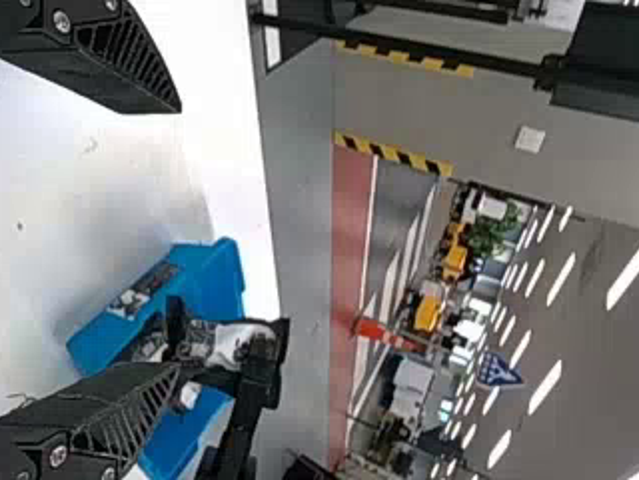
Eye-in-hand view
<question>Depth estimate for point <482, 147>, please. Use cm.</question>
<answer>Looks like 239.2cm.</answer>
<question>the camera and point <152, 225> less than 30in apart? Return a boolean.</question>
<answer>True</answer>
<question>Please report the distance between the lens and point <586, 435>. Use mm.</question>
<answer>Depth: 4087mm.</answer>
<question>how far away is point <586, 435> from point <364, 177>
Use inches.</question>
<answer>130.8in</answer>
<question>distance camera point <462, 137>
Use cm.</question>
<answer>It's about 241.6cm away.</answer>
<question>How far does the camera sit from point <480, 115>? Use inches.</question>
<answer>About 90.3in from the camera.</answer>
